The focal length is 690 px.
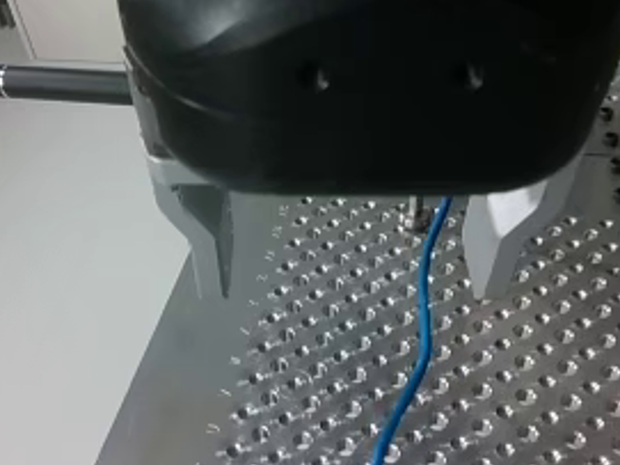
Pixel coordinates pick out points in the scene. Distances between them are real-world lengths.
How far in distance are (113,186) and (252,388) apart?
1381 mm

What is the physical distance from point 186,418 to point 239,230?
135mm

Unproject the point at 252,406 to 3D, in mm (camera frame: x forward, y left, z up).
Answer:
(339, 28, -85)

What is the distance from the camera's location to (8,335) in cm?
134.6

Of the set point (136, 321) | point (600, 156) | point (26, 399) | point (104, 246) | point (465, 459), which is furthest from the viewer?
point (104, 246)

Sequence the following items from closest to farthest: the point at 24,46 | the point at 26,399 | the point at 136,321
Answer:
the point at 26,399
the point at 136,321
the point at 24,46

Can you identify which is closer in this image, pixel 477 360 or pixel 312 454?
pixel 312 454

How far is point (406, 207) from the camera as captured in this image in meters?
0.439

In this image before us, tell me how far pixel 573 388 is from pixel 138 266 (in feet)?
4.034

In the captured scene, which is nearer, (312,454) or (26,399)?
(312,454)

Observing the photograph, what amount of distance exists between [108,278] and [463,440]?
4.022 ft

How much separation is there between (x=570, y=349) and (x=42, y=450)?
1044 millimetres

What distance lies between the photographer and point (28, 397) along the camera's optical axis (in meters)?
1.240

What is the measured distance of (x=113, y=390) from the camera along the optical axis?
1.250 metres

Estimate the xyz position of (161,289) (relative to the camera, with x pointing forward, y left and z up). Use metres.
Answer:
(1.420, 0.305, -0.117)

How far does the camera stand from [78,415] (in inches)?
47.77

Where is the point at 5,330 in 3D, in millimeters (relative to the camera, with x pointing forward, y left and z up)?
(1353, 595, -193)

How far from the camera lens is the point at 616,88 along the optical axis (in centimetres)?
52.7

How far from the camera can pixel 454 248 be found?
411 millimetres

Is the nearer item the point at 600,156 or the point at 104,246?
the point at 600,156

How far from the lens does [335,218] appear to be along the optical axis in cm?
43.6

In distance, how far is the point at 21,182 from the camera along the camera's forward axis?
1.669 metres

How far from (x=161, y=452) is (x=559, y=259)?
0.796 feet
